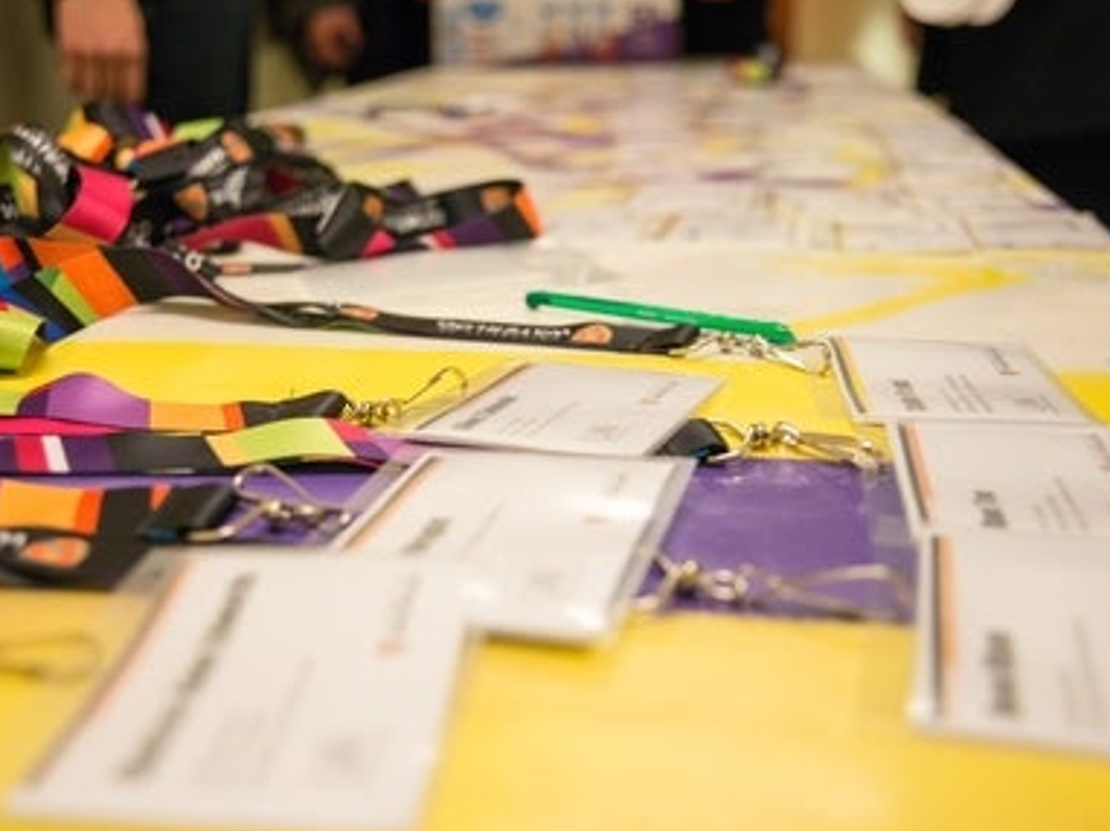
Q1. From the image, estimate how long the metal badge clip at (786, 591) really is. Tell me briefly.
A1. 6.1 centimeters, roughly.

